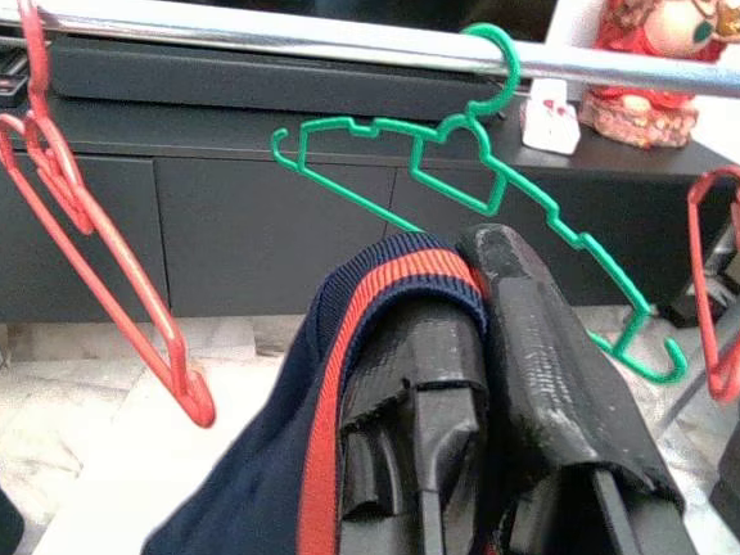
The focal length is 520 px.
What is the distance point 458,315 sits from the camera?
0.215 ft

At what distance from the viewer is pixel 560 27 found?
1.101 meters

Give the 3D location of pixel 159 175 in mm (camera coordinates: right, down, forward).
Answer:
(-308, -150, 764)

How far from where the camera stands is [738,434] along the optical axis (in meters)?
0.936

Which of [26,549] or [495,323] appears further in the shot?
[26,549]

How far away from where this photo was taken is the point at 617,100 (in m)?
1.046

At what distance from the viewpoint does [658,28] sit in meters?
0.983

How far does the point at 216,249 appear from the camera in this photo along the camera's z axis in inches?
33.98

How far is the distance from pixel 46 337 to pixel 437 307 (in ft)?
4.160

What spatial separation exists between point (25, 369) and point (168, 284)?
419 mm

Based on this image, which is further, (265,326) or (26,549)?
(265,326)

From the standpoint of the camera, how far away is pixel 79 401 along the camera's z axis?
1008mm

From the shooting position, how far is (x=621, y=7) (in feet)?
3.181

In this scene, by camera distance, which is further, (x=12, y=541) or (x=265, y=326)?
(x=265, y=326)

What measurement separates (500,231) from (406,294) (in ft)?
0.092

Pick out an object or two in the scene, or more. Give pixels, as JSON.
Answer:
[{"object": "green hanger", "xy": [481, 171]}]

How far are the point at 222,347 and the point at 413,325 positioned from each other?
45.67 inches

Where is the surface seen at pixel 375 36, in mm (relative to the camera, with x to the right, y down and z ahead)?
(3, -142, 306)
